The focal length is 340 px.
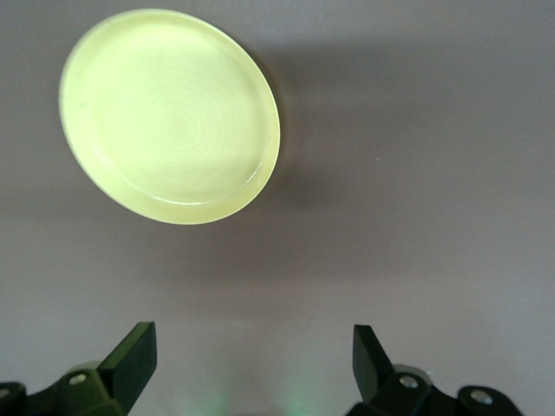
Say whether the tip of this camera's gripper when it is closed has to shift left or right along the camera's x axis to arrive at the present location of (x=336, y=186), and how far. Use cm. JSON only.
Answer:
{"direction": "right", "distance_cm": 6.8}

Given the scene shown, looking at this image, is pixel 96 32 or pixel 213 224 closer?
pixel 96 32

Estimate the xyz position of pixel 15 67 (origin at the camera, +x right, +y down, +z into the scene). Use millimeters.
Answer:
(-224, -121, 282)

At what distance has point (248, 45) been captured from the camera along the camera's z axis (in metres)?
0.27

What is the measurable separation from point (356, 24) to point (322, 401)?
50.8cm

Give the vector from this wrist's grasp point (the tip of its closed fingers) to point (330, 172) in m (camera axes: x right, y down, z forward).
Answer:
(0.060, -0.096, 0.163)

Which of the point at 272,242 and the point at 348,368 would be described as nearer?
the point at 272,242

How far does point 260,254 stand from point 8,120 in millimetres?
273

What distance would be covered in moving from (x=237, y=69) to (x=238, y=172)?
0.09 meters

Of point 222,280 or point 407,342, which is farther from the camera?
point 407,342

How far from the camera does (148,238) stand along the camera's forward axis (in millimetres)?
368

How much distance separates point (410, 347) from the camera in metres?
0.45

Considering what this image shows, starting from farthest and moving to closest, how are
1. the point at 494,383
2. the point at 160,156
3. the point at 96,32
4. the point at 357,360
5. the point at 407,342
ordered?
the point at 494,383 → the point at 407,342 → the point at 160,156 → the point at 96,32 → the point at 357,360

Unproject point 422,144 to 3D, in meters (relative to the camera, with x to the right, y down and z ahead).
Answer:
(0.134, -0.061, 0.312)

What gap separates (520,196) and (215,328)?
1.256ft

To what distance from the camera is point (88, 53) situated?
27.0cm

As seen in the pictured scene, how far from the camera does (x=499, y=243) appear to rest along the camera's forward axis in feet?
1.20

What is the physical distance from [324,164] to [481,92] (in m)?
0.15

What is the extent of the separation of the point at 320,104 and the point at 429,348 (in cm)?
36.1

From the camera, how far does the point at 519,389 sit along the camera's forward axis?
1.600ft

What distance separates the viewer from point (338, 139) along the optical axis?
1.020 feet

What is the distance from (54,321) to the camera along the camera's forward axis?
43.2 cm

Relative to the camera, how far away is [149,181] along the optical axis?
331 mm

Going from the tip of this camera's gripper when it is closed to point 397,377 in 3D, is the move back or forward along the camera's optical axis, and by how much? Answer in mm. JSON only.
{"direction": "back", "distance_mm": 57}

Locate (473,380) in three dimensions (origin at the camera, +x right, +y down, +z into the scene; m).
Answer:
(0.280, 0.248, 0.481)

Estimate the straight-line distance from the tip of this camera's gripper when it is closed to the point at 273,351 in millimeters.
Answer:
323

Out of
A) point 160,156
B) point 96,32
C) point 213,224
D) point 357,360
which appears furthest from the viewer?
point 213,224
